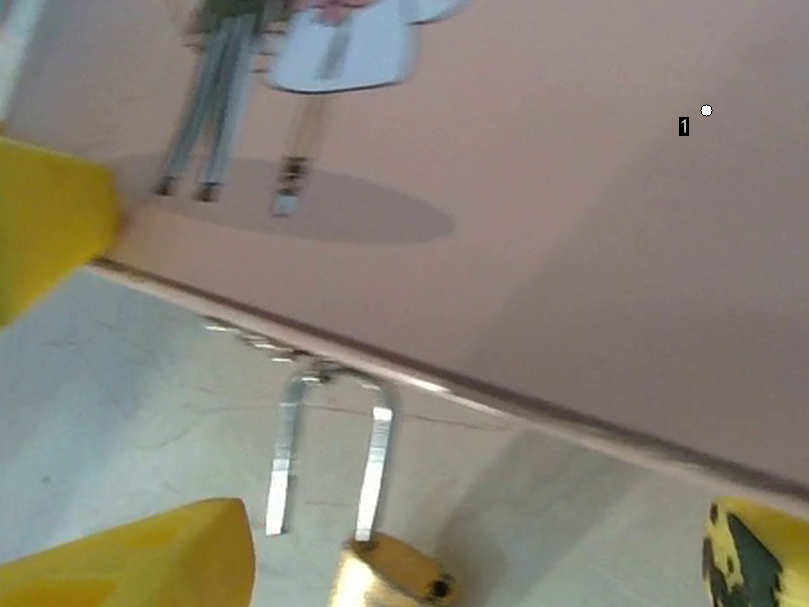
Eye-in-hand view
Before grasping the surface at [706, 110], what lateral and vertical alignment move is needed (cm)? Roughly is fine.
right 3, up 5
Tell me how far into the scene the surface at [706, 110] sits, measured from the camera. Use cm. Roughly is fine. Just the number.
8
